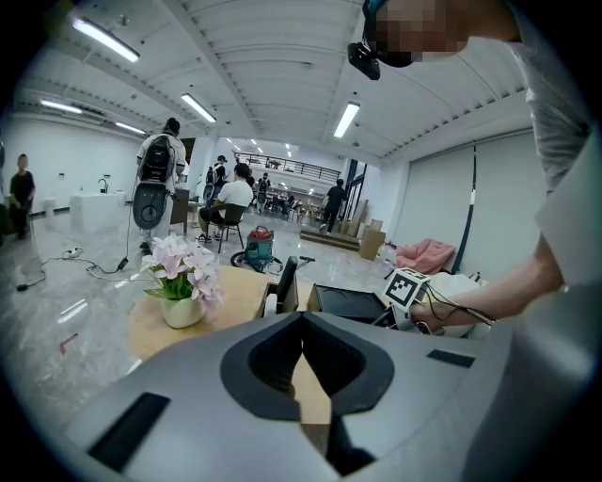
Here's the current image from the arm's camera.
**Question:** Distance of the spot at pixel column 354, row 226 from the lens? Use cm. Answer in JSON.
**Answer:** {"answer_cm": 458.0}

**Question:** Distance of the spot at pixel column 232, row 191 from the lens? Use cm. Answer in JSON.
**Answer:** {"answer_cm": 167.3}

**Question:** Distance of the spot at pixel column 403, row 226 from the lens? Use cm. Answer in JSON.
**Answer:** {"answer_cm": 279.9}

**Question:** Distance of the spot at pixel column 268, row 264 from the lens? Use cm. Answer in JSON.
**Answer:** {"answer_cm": 175.9}

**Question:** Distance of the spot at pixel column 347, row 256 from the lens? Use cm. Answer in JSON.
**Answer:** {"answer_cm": 302.0}

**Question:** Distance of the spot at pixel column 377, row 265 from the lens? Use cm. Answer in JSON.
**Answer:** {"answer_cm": 289.0}

